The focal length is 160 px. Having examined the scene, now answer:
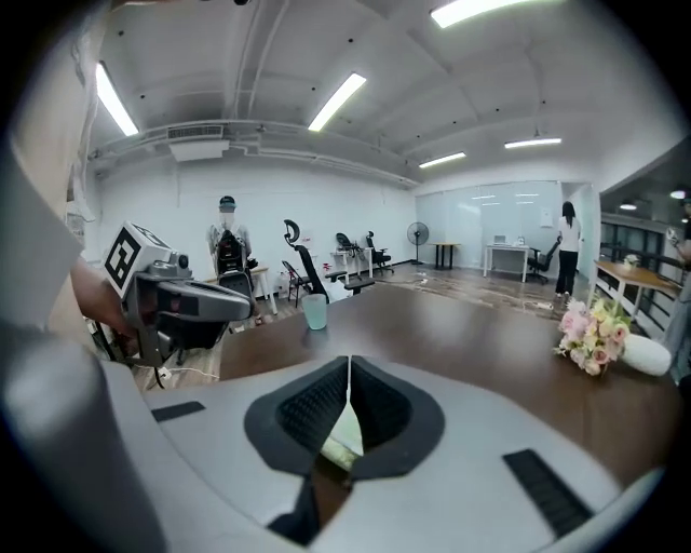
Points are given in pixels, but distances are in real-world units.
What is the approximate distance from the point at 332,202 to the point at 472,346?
391.9 centimetres

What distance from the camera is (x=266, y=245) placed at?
116.46 inches

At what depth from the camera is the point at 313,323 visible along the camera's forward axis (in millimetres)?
500

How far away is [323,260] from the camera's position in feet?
12.152

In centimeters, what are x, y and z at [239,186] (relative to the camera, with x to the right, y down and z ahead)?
(-208.0, -170.7, 249.8)

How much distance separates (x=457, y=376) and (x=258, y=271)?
2439 mm

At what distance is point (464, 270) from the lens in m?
3.829

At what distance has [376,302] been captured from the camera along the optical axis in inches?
26.25

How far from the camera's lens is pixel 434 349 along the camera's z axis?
0.350m

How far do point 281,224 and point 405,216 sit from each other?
3.958m

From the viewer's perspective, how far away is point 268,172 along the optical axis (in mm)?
2754

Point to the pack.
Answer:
(343, 441)

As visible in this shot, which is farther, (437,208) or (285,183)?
(437,208)

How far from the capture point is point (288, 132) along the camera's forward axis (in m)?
2.351

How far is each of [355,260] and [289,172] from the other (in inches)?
101.97

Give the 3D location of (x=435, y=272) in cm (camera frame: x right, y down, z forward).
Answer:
(227.8, -10.3, 400.9)

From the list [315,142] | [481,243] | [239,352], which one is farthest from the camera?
[481,243]

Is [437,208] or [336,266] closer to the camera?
[336,266]
